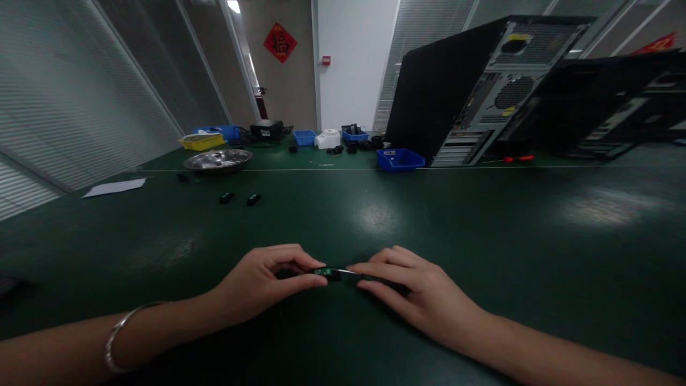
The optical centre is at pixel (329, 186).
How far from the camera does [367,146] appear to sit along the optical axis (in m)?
0.719

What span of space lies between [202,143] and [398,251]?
2.928 ft

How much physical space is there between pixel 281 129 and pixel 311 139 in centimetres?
25.1

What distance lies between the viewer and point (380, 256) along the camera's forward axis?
0.211 meters

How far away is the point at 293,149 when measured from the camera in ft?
2.336

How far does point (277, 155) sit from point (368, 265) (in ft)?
2.075

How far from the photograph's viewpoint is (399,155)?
602 millimetres

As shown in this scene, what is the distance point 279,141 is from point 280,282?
0.819 meters

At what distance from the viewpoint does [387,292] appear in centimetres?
18.3

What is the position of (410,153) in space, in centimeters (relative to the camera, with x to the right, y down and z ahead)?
(28.9, -15.6, 59.2)

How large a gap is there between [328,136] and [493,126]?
54.6 cm

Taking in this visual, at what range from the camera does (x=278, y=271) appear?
8.70 inches

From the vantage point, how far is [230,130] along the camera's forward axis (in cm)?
88.6

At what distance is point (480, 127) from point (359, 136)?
0.444 meters

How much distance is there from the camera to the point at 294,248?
0.669 ft

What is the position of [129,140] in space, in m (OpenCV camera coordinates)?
(-1.953, -0.593, 1.619)

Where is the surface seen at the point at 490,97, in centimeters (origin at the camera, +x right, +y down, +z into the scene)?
(40.3, -29.4, 41.4)

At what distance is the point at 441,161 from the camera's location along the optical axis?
56.4cm
